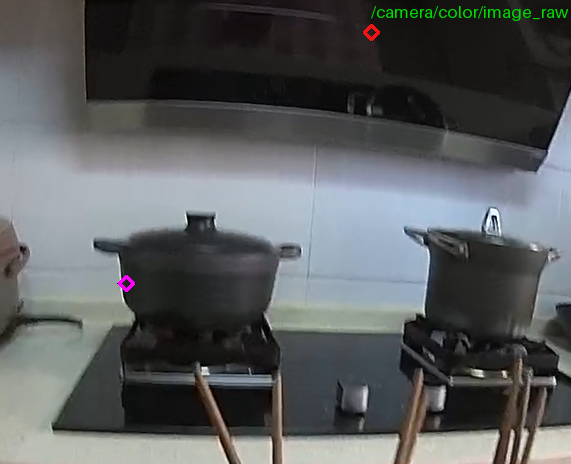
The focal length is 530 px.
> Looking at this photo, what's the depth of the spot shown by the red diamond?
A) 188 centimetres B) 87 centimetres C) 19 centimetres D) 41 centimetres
B
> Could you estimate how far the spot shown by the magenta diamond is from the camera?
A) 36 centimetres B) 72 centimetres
B
